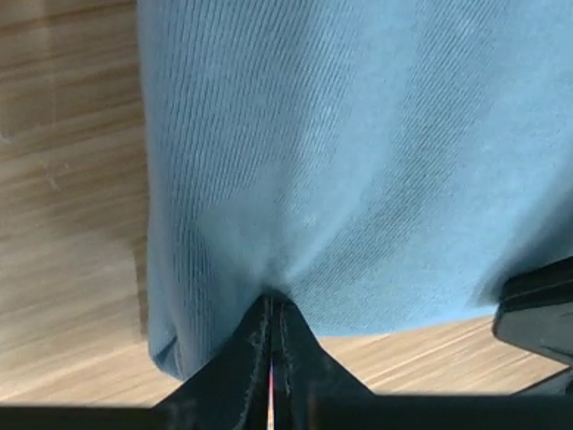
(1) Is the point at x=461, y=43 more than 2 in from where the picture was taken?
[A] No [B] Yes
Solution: B
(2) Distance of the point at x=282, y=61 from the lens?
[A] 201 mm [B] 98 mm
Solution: B
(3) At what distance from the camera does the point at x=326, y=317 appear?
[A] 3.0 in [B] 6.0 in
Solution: B
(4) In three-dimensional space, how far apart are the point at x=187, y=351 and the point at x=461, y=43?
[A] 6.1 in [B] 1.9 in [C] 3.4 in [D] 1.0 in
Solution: C
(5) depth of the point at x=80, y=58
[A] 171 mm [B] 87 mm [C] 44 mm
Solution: B
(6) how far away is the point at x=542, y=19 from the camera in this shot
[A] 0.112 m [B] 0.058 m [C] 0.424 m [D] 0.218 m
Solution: A
